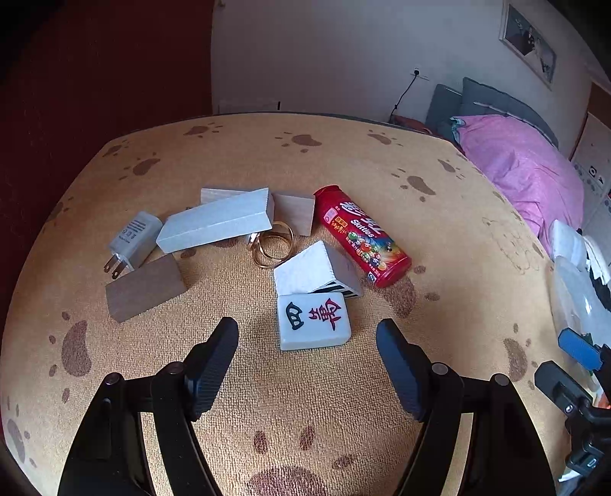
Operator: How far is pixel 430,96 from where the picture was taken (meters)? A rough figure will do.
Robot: Roughly 1.24 meters.
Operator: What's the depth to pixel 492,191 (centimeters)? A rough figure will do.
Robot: Looks like 33 centimeters.
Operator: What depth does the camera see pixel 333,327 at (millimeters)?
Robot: Maybe 124 millimeters.
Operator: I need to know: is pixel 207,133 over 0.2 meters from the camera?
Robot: yes
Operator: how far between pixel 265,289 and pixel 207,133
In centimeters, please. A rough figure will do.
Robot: Roughly 28 centimeters.
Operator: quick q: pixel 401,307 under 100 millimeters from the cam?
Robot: no
